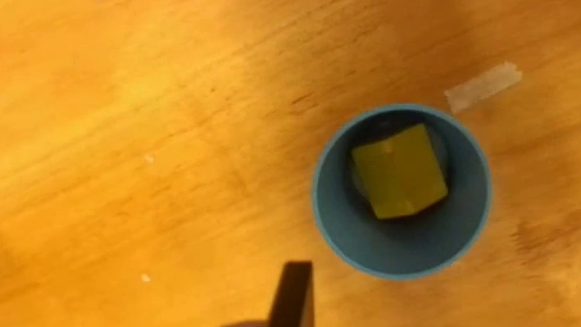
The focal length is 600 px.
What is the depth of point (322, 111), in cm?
34.7
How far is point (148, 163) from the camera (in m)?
0.36
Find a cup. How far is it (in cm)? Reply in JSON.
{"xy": [404, 251], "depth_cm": 29.2}
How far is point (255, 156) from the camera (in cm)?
35.5
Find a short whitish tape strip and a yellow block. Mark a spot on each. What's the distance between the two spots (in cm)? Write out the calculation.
Short whitish tape strip: at (483, 86), depth ≈ 34.0 cm
Yellow block: at (400, 171), depth ≈ 31.0 cm
Gap in the image plane ≈ 7.1 cm
Depth gap = 34.0 - 31.0 = 3.0 cm
Straight-line distance = sqrt(gap in the image plane^2 + depth gap^2) = sqrt(7.1^2 + 3.0^2) = 7.7 cm
